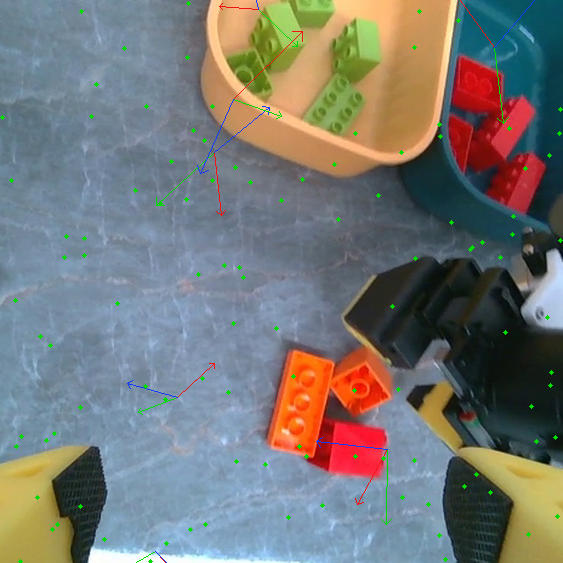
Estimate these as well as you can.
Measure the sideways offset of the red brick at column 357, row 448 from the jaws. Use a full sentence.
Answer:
Taken left-right from the claw, the red brick at column 357, row 448 is located 5.3 cm to the right.
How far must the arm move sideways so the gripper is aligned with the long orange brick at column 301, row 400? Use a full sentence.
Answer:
The off-center distance of the long orange brick at column 301, row 400 from the gripper centerline is 1.8 cm to the right.
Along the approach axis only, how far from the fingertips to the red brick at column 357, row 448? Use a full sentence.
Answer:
Counting only the direction the gripper points, the red brick at column 357, row 448 is ahead of the jaw tips by 16.2 cm.
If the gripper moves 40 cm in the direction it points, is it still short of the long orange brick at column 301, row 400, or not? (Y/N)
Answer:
N
